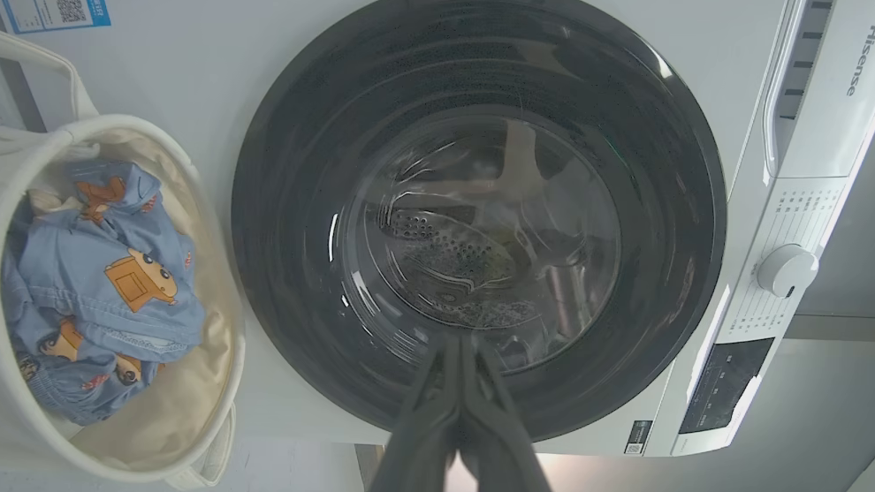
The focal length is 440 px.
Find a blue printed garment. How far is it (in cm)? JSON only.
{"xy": [103, 310], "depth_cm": 32.5}
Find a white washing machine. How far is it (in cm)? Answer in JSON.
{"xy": [539, 167], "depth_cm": 43.8}
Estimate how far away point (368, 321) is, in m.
0.53
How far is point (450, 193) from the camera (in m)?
0.47
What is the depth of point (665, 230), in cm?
42.2
